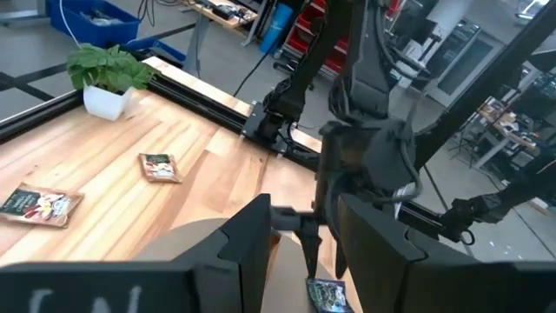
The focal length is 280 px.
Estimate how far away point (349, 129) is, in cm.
33.9
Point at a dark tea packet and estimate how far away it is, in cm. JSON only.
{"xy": [41, 205], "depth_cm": 36.9}
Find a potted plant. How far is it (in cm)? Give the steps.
Location: (107, 72)
Edge pixels: (83, 98), (125, 52)
Size in pixels = √((125 - 83)² + (98 - 52)²) = 62 px
Real size ≈ 11.4 cm
Depth = focal length × real size / size in pixels = 280 × 11.4 / 62 = 51.5 cm
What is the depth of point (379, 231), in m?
0.071
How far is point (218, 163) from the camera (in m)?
0.608
